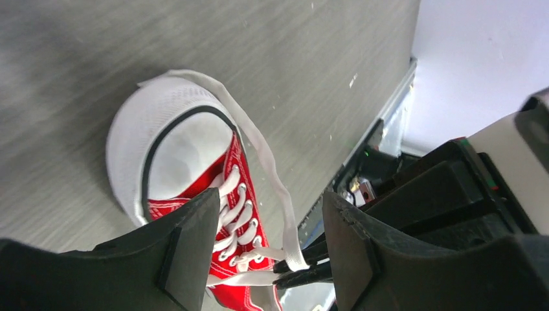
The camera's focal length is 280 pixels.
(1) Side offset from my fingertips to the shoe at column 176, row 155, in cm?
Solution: It's 4.8 centimeters left.
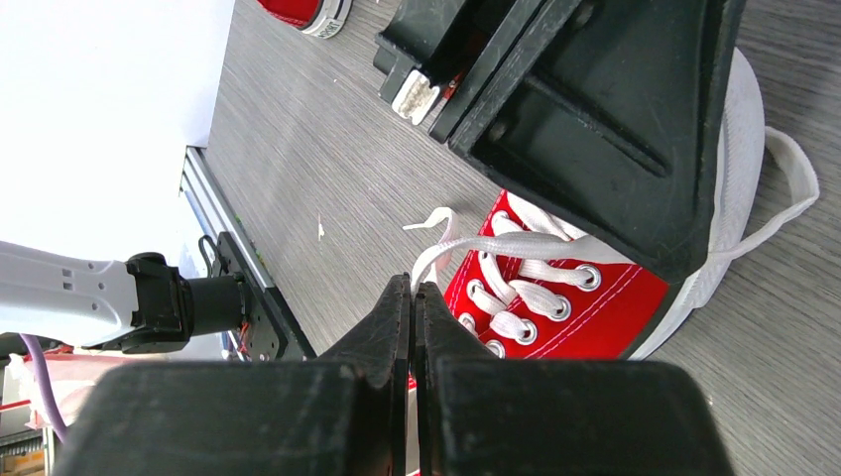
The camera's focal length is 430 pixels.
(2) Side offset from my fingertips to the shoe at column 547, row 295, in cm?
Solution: It's 5.0 centimeters right.
